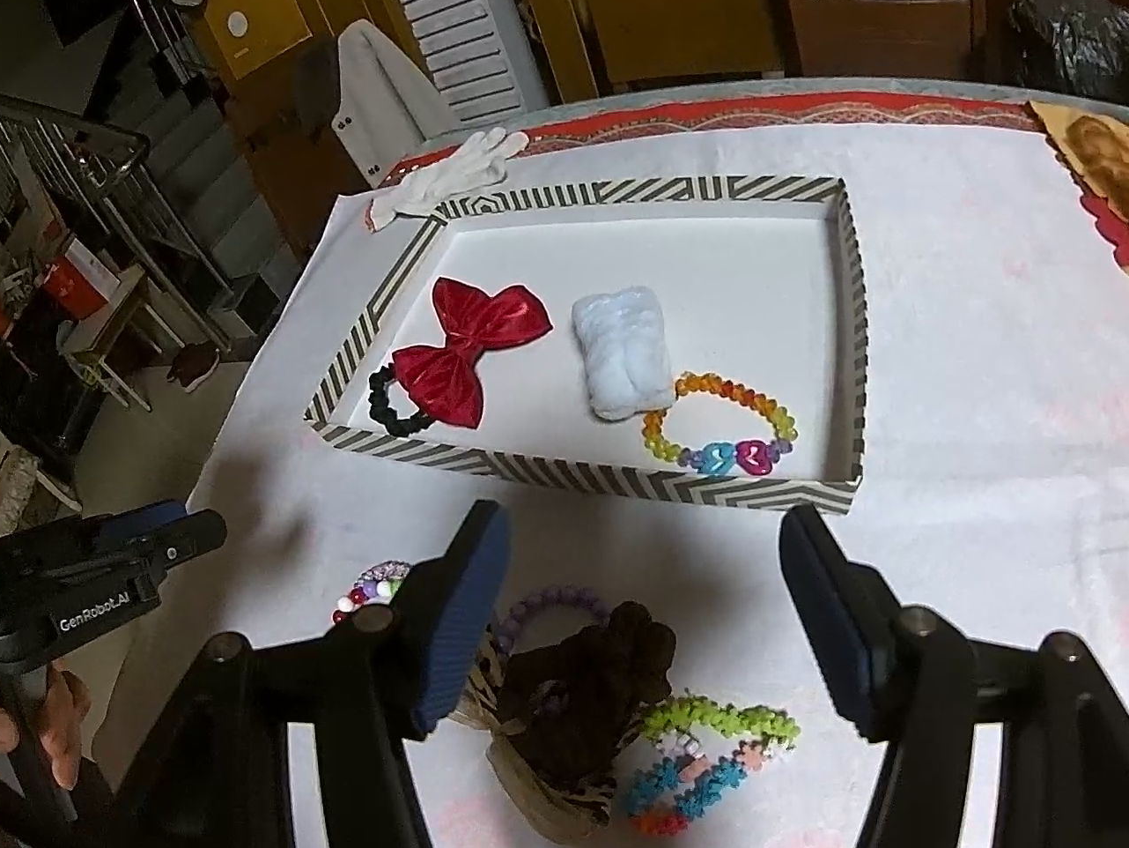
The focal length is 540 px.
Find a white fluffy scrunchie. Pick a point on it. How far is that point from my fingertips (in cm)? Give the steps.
Where the fingertips would meet: at (644, 521), depth ~ 12.9 cm
White fluffy scrunchie: at (625, 360), depth ~ 27.0 cm
Forward = object depth - fingertip depth = 27.0 - 12.9 = 14.1 cm
Right of the fingertips ~ -0.8 cm
Down from the fingertips ~ -4.2 cm
Total distance = sqrt(forward**2 + right**2 + down**2) = sqrt(14.1**2 + (-0.8)**2 + (-4.2)**2) = 14.7 cm
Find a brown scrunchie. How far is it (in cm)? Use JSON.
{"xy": [594, 679], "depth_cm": 19.4}
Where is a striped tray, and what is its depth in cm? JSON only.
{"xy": [577, 472], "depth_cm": 25.1}
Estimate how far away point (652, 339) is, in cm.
27.5
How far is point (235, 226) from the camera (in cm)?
193.4
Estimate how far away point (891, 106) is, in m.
0.47
